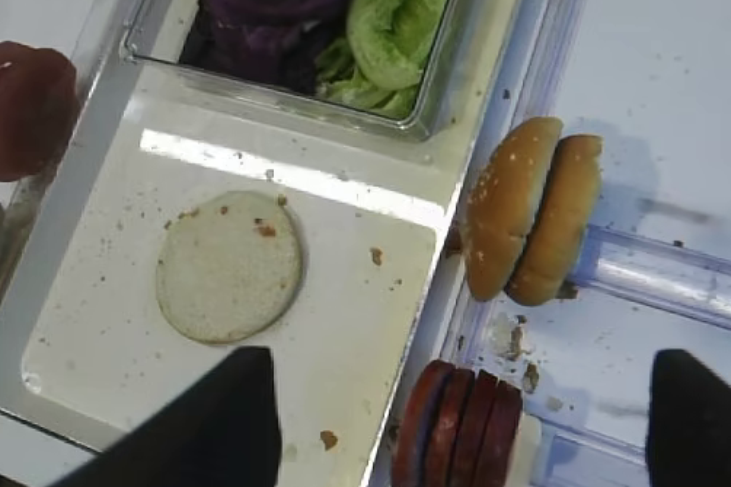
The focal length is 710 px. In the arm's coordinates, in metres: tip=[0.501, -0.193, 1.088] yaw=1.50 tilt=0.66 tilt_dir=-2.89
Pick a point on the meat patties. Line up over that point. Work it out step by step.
Meat patties: at (460, 426)
Where the gripper would land: (579, 388)
Offset right in the picture ≈ -0.052 m
Offset up in the picture ≈ -0.017 m
Picture right, in the arm's axes = (cos(yaw), sin(yaw)) = (cos(1.50), sin(1.50)) = (0.071, 0.997)
Picture up, in the arm's axes = (-sin(yaw), cos(yaw)) = (-0.997, 0.071)
Move = offset right × picture right + offset up × picture up = -0.052 × (0.071, 0.997) + (-0.017) × (-0.997, 0.071) = (0.013, -0.053) m
New position = tip + move = (0.501, -0.193) + (0.013, -0.053) = (0.514, -0.246) m
Length of the move = √(0.013² + (-0.053)²) = 0.055 m
Lined up already (within 0.02 m)? 0.055 ≥ 0.02, so no
